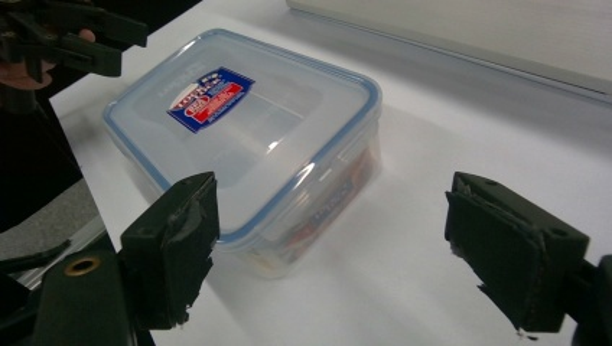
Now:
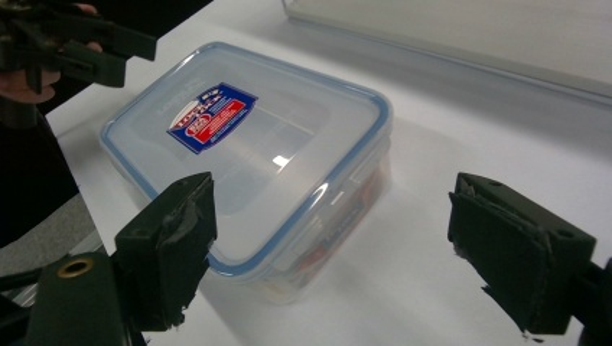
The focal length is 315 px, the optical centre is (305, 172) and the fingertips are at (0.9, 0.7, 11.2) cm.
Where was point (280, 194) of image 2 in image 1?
[269, 171]
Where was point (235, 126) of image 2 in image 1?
[233, 107]
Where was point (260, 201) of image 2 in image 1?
[250, 177]
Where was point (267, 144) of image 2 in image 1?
[259, 127]
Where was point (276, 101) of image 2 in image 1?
[271, 86]
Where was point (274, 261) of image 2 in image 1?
[264, 231]
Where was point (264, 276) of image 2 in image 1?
[254, 245]
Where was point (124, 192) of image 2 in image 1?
[125, 170]
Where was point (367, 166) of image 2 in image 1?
[355, 146]
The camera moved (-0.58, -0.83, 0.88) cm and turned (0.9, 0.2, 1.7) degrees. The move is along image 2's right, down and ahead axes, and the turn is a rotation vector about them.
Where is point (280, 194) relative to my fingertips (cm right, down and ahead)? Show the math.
Match in image 1: (269, 171)
Lens distortion: small
Without the rotation = (269, 171) rotated by (-0.9, -0.2, -1.7) degrees = (268, 177)
Shift in y = 177 − 194 = -17 px
Pixels from centre = 177 − 172 = 5 px
Depth = (focal length × move down − pixels from centre × move ahead) / shift = (315 × (-0.83) − 5 × 0.88) / (-17) = (-261.45 − 4.4) / (-17) = -265.85 / (-17) = 15.6 cm
Right of the camera = (x − centre x) × depth / focal length = (280 − 305) × 15.6 / 315 = -1.2 cm
Down from the camera = (y − centre y) × depth / focal length = (194 − 172) × 15.6 / 315 = 1.1 cm
Offset = (right, down, depth) − fingertips = (-1.2, 1.1, 15.6) − (0.9, 0.7, 11.2) = (-2.1, 0.4, 4.4) cm
Between the fingers? no
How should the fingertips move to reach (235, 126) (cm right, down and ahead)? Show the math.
Match in image 1: (233, 107)
Lens distortion: small
Without the rotation = (233, 107) rotated by (-0.9, -0.2, -1.7) degrees = (230, 114)
Shift in y = 114 − 126 = -12 px
Pixels from centre = 114 − 172 = -58 px
Depth = (focal length × move down − pixels from centre × move ahead) / shift = (315 × (-0.83) − (-58) × 0.88) / (-12) = (-261.45 − (-51.04)) / (-12) = -210.41 / (-12) = 17.5 cm
Right of the camera = (x − centre x) × depth / focal length = (235 − 305) × 17.5 / 315 = -3.9 cm
Down from the camera = (y − centre y) × depth / focal length = (126 − 172) × 17.5 / 315 = -2.6 cm
Offset = (right, down, depth) − fingertips = (-3.9, -2.6, 17.5) − (0.9, 0.7, 11.2) = (-4.8, -3.3, 6.3) cm
Between the fingers? no
